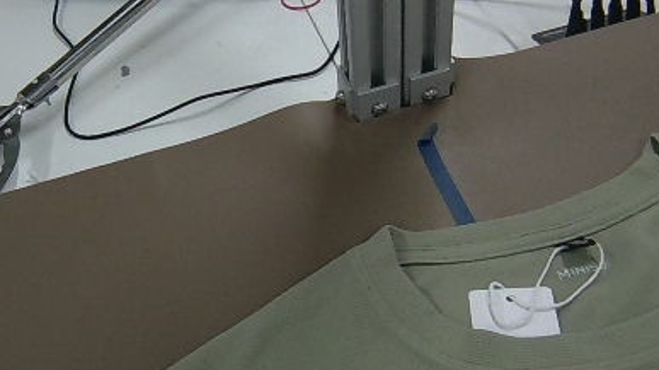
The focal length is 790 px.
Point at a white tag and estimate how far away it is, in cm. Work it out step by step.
Location: (528, 324)
Edges: (471, 315), (556, 310)
Apparent size = √((556 − 471)² + (315 − 310)²) = 85 px
Actual size ≈ 4.1 cm
Depth = focal length × actual size / apparent size = 790 × 4.1 / 85 = 38.1 cm
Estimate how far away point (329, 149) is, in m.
0.48
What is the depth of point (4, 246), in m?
0.47
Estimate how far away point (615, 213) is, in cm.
42.0
